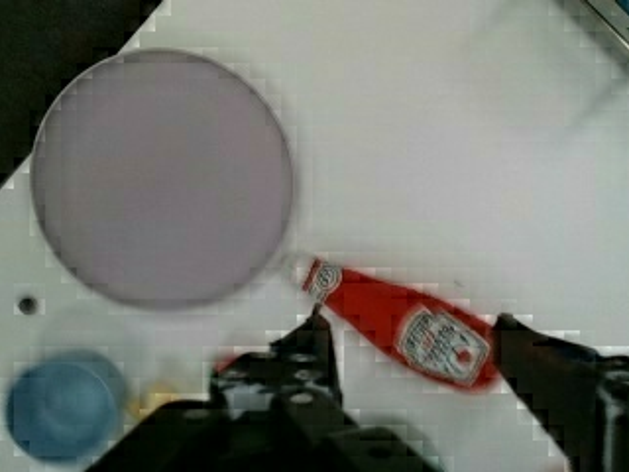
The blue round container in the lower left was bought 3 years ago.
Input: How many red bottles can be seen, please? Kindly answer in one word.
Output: One
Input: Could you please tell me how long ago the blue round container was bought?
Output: 3 years ago
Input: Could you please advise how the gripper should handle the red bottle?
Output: Grip it gently around the body so that it isn't squeezed too hard.
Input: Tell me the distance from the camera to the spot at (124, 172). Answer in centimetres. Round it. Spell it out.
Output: fifty-nine centimetres
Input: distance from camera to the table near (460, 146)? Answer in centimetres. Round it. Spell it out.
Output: sixty-one centimetres
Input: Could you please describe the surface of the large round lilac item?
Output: Plain and smooth-looking, without decoration
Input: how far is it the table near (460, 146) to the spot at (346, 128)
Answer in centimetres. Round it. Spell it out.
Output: twelve centimetres
